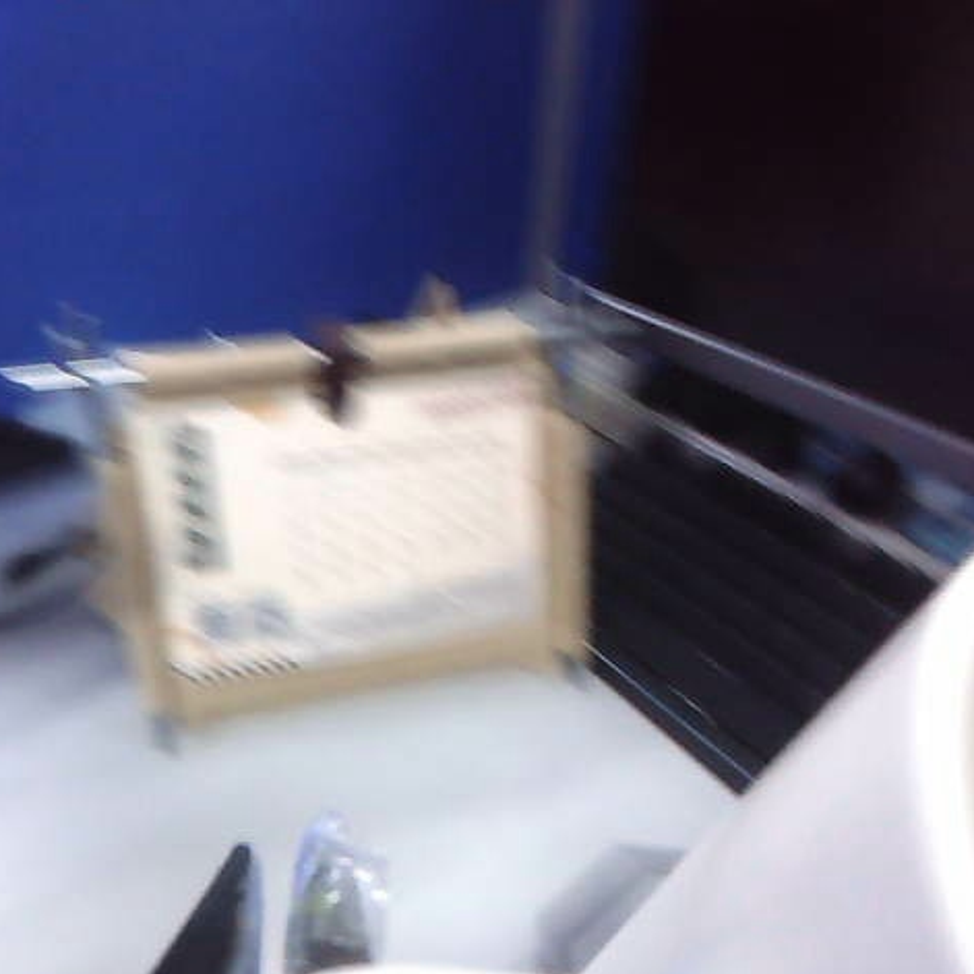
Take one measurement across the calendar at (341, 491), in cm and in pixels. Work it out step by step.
True size ≈ 14.8 cm
Edges: (321, 354), (370, 687)
Apparent size = √((370 − 321)² + (687 − 354)²) = 337 px
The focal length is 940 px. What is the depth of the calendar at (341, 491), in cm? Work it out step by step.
Distance from the camera = focal length × true size ÷ apparent size = 940 × 14.8 ÷ 337 = 41.3 cm
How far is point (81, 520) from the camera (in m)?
0.513
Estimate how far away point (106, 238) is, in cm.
53.8
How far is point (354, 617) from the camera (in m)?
0.403
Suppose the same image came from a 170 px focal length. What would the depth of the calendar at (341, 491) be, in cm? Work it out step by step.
Distance from the camera = focal length × true size ÷ apparent size = 170 × 14.8 ÷ 337 = 7.5 cm
